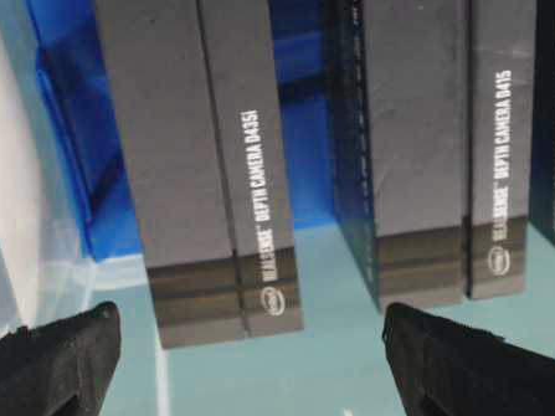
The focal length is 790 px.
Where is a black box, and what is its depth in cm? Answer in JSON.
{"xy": [500, 24], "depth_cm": 23.8}
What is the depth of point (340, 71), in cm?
28.7
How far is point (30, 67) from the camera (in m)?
0.278
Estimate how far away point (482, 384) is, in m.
0.108
